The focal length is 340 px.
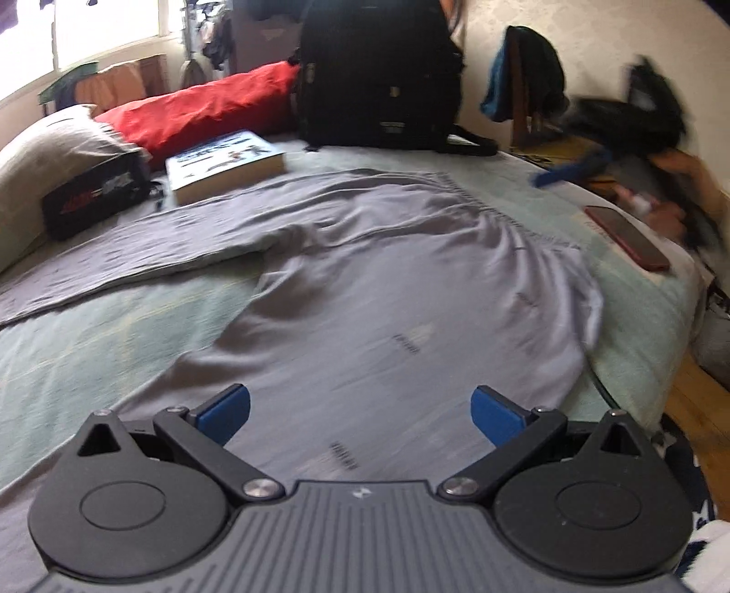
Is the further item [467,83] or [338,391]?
[467,83]

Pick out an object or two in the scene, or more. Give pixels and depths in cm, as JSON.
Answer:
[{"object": "bed", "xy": [91, 347], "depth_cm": 21.7}, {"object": "grey long-sleeved shirt", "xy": [388, 292], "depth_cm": 25.7}, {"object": "black backpack", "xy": [379, 73], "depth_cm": 54.1}, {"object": "book", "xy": [224, 164], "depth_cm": 48.3}]

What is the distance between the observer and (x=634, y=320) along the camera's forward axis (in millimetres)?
253

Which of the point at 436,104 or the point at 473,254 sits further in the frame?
the point at 436,104

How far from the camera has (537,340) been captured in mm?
224

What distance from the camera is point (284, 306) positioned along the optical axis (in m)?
0.244

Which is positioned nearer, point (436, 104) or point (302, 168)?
point (302, 168)

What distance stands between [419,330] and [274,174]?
1.253 ft

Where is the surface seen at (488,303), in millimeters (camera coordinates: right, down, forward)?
(98, -4, 250)

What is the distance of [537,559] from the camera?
0.123 ft

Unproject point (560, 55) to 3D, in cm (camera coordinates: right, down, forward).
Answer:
(91.0, -115.5, 102.8)

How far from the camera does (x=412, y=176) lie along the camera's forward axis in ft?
1.481

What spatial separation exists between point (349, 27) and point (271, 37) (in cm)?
126.2

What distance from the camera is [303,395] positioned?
0.193 metres

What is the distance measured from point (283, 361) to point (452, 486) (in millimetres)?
166

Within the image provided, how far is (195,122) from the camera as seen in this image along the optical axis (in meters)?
0.606

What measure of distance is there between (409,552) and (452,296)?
22.5 centimetres

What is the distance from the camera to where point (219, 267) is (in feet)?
0.952
